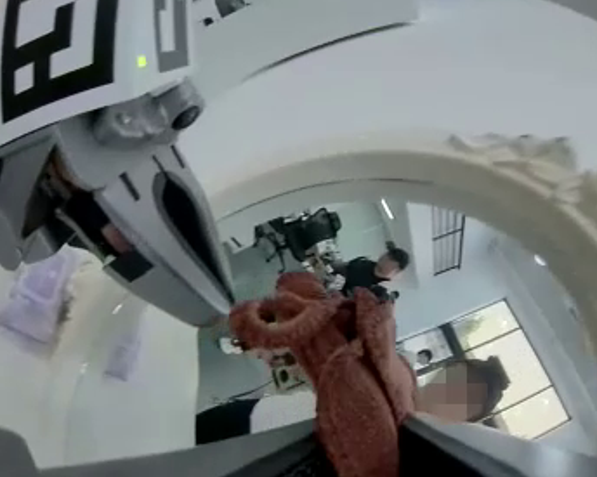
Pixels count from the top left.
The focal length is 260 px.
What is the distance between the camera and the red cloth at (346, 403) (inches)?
3.0 inches
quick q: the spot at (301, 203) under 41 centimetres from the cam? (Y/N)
Y
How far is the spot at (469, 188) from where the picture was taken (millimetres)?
185 millimetres
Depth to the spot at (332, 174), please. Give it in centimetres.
27.3 centimetres
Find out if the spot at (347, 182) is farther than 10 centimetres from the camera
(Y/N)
Y
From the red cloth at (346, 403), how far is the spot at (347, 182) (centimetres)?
22.7 centimetres
